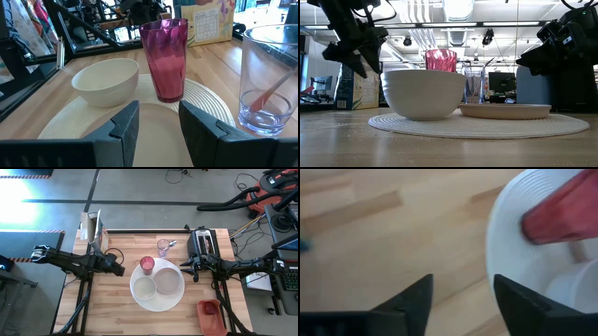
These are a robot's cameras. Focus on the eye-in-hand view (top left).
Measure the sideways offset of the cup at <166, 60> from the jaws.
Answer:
2.0 cm to the right
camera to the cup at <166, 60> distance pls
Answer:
27.0 cm
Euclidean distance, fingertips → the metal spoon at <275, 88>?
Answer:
15.8 cm
